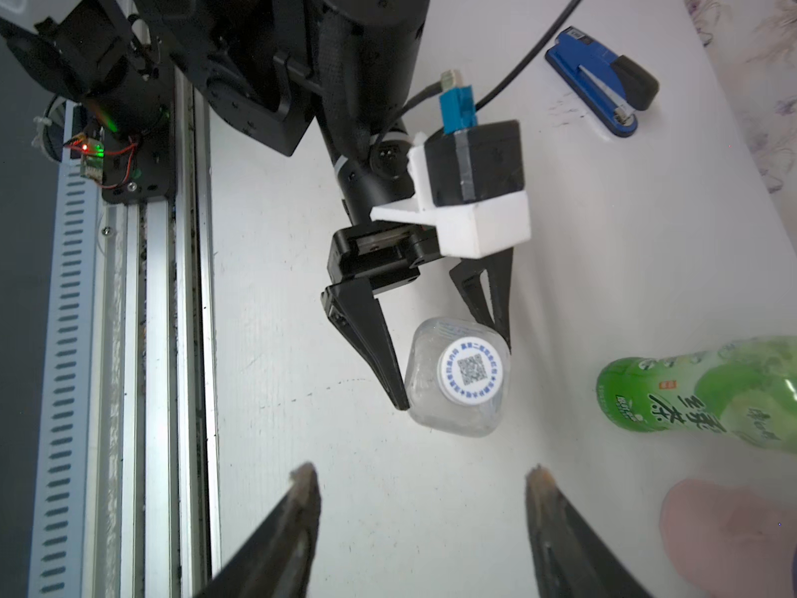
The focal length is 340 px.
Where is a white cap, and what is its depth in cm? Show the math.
Location: (469, 362)
Edge pixels: (438, 371), (503, 371)
Size in pixels = 503 - 438 = 65 px
True size: about 3.0 cm
Distance from the camera = focal length * true size / size in pixels = 340 * 3.0 / 65 = 15.7 cm
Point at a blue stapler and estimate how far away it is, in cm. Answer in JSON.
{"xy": [605, 77], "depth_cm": 41.9}
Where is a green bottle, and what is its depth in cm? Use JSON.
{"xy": [775, 391], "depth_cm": 19.7}
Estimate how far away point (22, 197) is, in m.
0.364
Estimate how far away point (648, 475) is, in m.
0.347
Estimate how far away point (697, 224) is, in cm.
42.4
